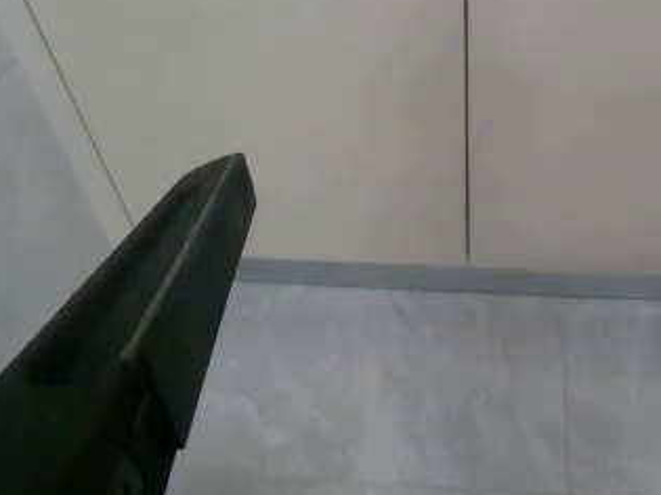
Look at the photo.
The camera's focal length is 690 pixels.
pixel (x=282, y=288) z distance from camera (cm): 100.8
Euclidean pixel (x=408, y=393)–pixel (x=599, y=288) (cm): 29.5
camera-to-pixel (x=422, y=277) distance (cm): 95.2
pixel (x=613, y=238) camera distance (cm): 76.4
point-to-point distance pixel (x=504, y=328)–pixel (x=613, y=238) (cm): 20.7
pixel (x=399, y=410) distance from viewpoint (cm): 85.2
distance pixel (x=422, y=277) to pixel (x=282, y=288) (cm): 20.3
